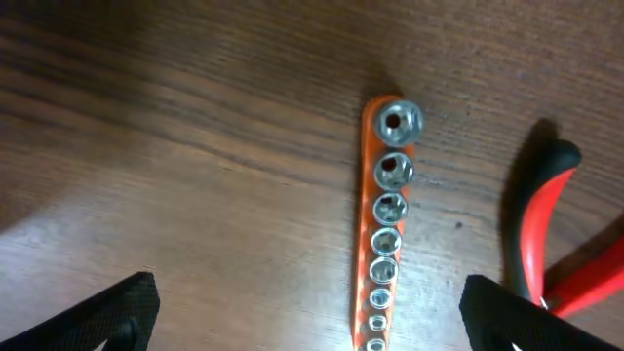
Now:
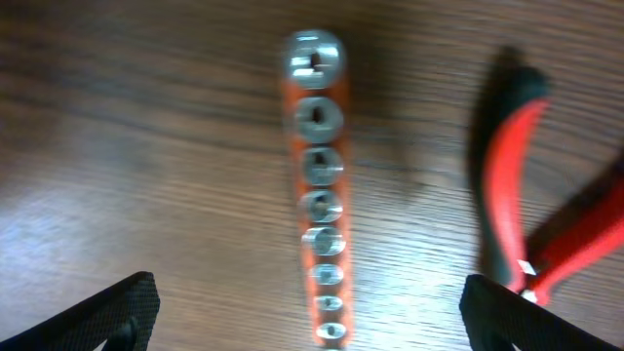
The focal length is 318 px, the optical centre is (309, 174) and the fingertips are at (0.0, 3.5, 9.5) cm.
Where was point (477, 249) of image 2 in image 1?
[500, 282]
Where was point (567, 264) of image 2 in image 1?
[577, 301]
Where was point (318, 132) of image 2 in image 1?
[391, 179]
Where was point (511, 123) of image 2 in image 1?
[547, 184]
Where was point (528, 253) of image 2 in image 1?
[544, 289]
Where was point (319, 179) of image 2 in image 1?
[386, 219]
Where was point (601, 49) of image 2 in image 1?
[620, 129]
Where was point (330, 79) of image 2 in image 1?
[407, 139]
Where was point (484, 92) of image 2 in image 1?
[521, 153]
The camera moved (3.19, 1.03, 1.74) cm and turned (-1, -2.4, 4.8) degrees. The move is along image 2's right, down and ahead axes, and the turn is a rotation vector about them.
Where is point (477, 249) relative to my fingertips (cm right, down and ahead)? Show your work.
Same point in image 1: (500, 282)
Lens distortion: small
With the camera's turn undone = (500, 282) rotated by (1, 2.4, -4.8) degrees = (526, 261)
Parallax in x = 526 - 477 = 49 px
Pixels from centre = 526 - 309 = 217 px
Depth = (focal length * move right - pixels from centre * move ahead) / parallax = (318 * 3.19 - 217 * 1.74) / 49 = (1014.42 - 377.58) / 49 = 636.84 / 49 = 13.0 cm
Right of the camera = (x - centre x) * depth / focal length = (477 - 309) * 13.0 / 318 = 6.9 cm
Down from the camera = (y - centre y) * depth / focal length = (249 - 174) * 13.0 / 318 = 3.1 cm
Offset = (right, down, depth) - fingertips = (6.9, 3.1, 13.0) - (0.0, 3.5, 9.5) = (6.9, -0.4, 3.5) cm
Between the fingers? no
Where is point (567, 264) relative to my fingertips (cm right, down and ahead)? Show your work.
Same point in image 1: (577, 301)
Lens distortion: small
With the camera's turn undone = (577, 301) rotated by (1, 2.4, -4.8) degrees = (609, 275)
Parallax in x = 609 - 567 = 42 px
Pixels from centre = 609 - 309 = 300 px
Depth = (focal length * move right - pixels from centre * move ahead) / parallax = (318 * 3.19 - 300 * 1.74) / 42 = (1014.42 - 522) / 42 = 492.42 / 42 = 11.7 cm
Right of the camera ≈ 9.7 cm
Down from the camera ≈ 3.3 cm
Offset = (right, down, depth) - fingertips = (9.7, 3.3, 11.7) - (0.0, 3.5, 9.5) = (9.7, -0.2, 2.2) cm
Between the fingers? no
